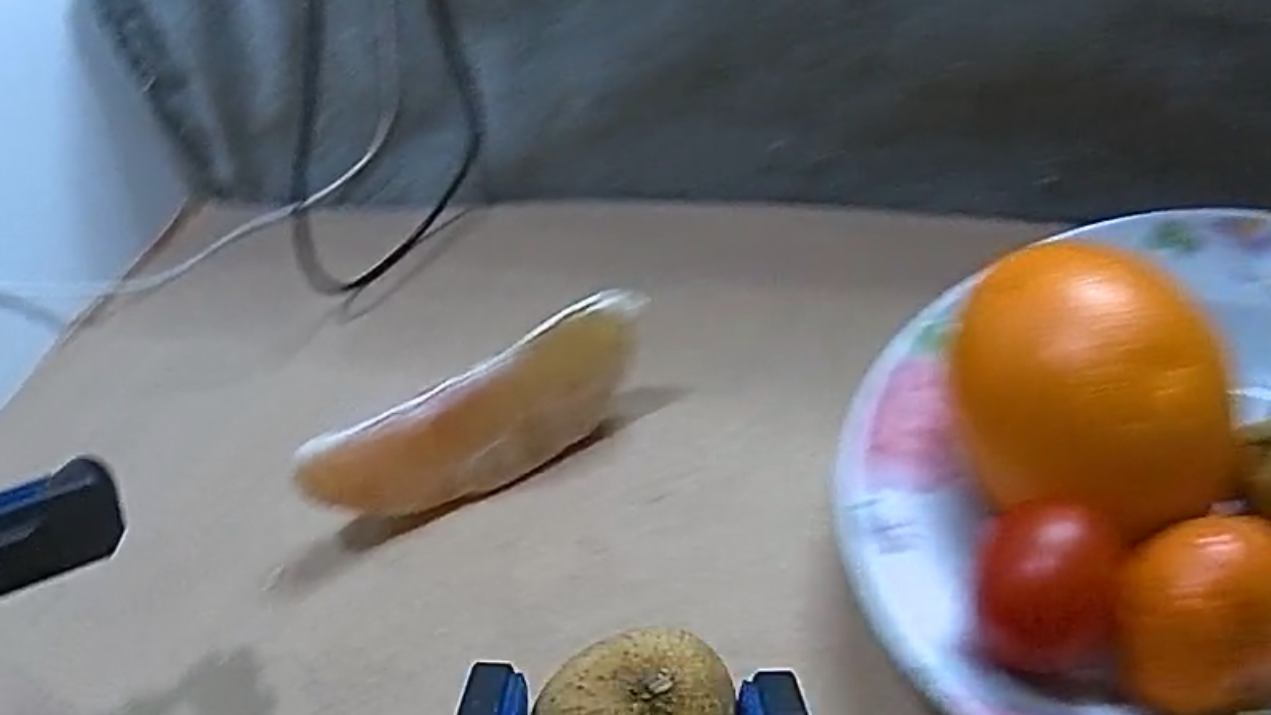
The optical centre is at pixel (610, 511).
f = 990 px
<question>What are the coordinates, in inches, of the peeled pomelo segment in a camera-centered frame with axes x right, y down, z forward?</question>
<answer>(-1.6, -0.3, 11.1)</answer>
